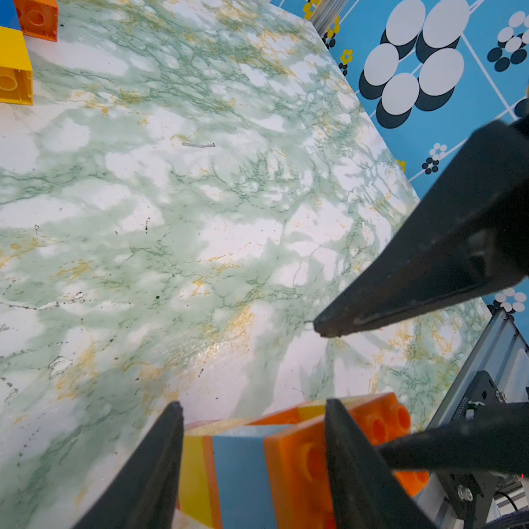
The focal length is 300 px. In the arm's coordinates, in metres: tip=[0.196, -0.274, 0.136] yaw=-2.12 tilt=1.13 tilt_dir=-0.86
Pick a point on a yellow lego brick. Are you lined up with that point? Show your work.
Yellow lego brick: at (0, 52)
Spot straight below the gripper: (141, 433)
Error right in the picture ≈ -0.148 m
Error up in the picture ≈ 0.213 m
Picture right, in the arm's axes = (cos(yaw), sin(yaw)) = (cos(-2.12), sin(-2.12)) = (-0.522, -0.853)
Picture up, in the arm's axes = (-sin(yaw), cos(yaw)) = (0.853, -0.522)
Move = error right · picture right + error up · picture up = -0.148 · (-0.522, -0.853) + 0.213 · (0.853, -0.522) = (0.259, 0.015) m
Target = tip + move = (0.196, -0.274) + (0.259, 0.015) = (0.455, -0.259) m
Length of the move = √(0.259² + 0.015²) = 0.259 m
Lined up (within 0.02 m)? 0.259 ≥ 0.02, so no
